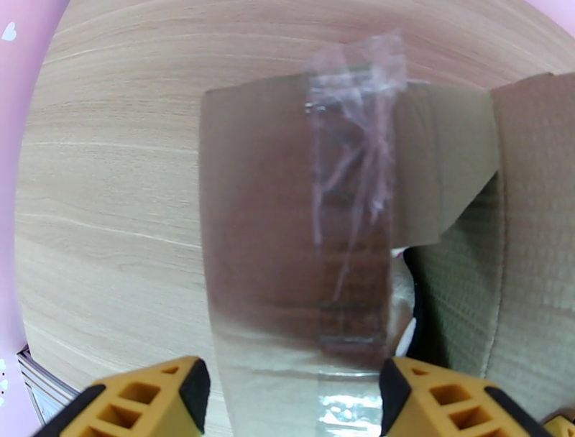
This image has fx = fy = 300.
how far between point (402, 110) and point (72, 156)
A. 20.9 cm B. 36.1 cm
B
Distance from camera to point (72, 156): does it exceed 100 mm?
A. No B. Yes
B
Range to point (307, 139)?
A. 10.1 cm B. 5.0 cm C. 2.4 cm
A
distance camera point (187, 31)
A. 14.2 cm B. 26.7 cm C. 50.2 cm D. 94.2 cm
B
